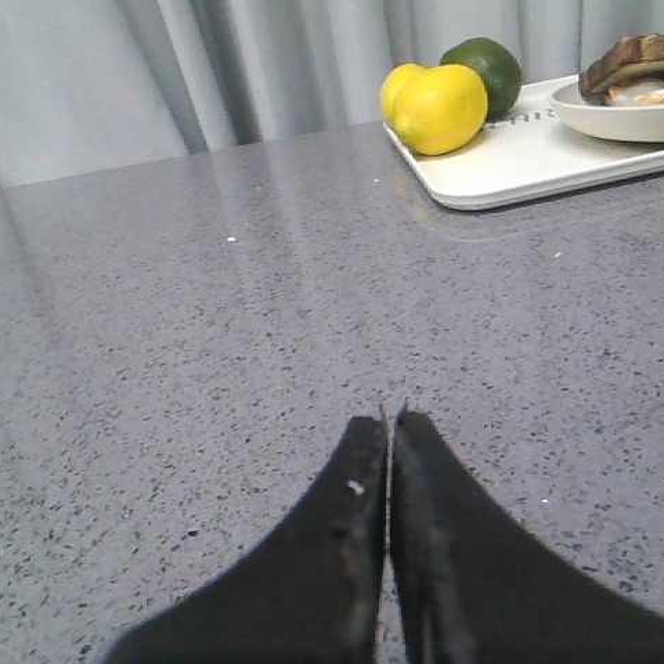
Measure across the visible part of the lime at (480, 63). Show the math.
Real size ≈ 7.1 cm
Opposite edges: (462, 41), (514, 104)
Size in the image = √((514 − 462)² + (104 − 41)²) = 82 px
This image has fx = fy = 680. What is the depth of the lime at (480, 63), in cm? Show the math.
Depth = focal length × real size ÷ size in the image = 680 × 7.1 ÷ 82 = 58.9 cm
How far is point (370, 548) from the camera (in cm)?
8.5
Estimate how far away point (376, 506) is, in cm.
9.7
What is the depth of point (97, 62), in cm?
64.1
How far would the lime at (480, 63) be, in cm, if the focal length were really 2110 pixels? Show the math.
Depth = focal length × real size ÷ size in the image = 2110 × 7.1 ÷ 82 = 182.7 cm
